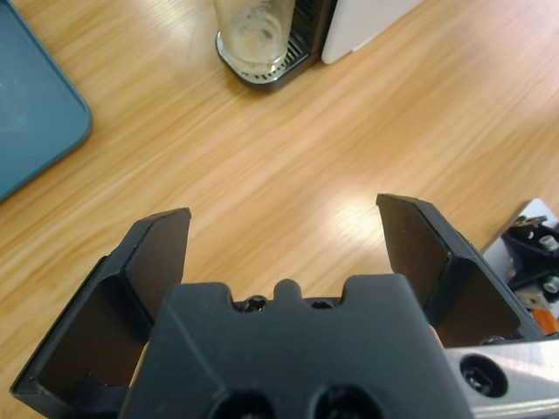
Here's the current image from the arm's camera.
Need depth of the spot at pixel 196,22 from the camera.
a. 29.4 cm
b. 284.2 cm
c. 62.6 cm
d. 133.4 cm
a. 29.4 cm
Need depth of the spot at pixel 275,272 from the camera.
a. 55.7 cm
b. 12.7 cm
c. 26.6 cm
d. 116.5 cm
c. 26.6 cm
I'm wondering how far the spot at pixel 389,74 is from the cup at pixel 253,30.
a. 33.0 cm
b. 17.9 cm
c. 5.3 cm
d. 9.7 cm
b. 17.9 cm
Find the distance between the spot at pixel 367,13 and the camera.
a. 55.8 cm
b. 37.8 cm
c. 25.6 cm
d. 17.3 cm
c. 25.6 cm
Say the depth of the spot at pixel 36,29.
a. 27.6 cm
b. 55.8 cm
a. 27.6 cm
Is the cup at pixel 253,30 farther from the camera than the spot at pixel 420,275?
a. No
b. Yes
b. Yes
